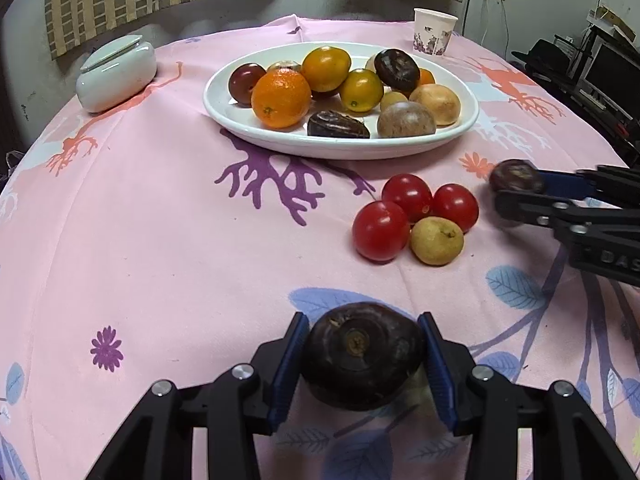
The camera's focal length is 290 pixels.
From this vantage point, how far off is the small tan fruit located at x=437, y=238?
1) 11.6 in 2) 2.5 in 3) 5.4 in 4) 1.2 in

3) 5.4 in

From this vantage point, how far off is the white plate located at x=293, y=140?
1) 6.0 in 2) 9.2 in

1) 6.0 in

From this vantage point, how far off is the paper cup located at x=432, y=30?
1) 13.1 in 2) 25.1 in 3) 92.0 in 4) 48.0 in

1) 13.1 in

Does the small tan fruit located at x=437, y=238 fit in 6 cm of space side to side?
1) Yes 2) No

1) Yes

